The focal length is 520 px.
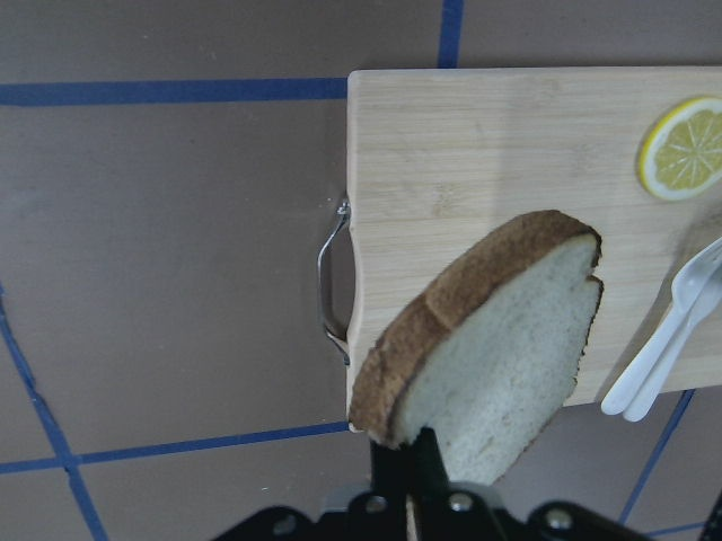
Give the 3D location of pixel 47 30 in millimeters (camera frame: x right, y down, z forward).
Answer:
(-132, -98, 214)

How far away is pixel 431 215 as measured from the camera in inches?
10.97

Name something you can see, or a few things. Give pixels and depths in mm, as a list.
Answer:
- bread (498, 349): 170 mm

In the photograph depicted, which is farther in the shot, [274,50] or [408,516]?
[274,50]

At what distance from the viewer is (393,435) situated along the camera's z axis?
0.479ft

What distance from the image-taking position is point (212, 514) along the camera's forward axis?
40.5 cm

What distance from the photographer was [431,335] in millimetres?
152

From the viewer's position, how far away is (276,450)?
1.242ft

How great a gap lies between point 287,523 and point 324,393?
0.26 meters

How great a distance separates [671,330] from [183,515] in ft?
1.25

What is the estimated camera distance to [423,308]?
0.16 m

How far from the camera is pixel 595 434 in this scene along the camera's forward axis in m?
0.44

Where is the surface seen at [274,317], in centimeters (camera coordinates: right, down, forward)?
(-5.6, 3.0, 31.4)

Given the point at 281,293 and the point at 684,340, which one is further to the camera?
the point at 684,340

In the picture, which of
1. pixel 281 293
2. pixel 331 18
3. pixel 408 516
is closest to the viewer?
pixel 408 516

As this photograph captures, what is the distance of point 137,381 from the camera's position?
322 millimetres

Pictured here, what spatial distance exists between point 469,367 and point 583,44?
0.608 feet

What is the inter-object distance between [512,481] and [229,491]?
0.24m
